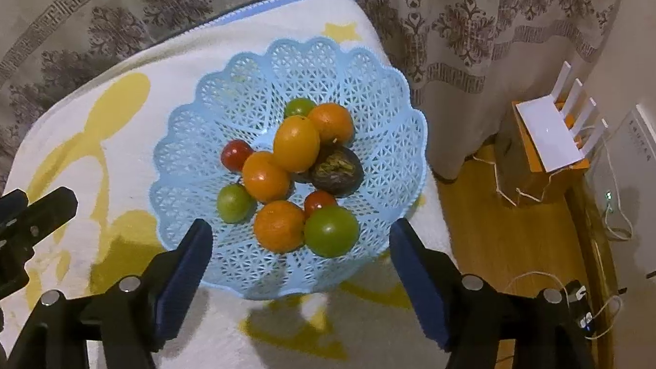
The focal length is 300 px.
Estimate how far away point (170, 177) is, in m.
0.235
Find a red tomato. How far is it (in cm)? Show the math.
Location: (235, 151)
Edge pixels: (226, 168), (244, 141)
Apparent size = sqrt((244 - 226)**2 + (168 - 141)**2) = 32 px
True size ~ 2.8 cm
Depth = focal length * true size / apparent size = 300 * 2.8 / 32 = 26.2 cm
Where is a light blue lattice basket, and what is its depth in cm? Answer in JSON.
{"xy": [240, 101], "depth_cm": 28.2}
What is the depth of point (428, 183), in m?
0.217
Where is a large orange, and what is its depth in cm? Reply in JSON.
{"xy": [278, 226], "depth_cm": 19.7}
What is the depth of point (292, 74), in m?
0.276
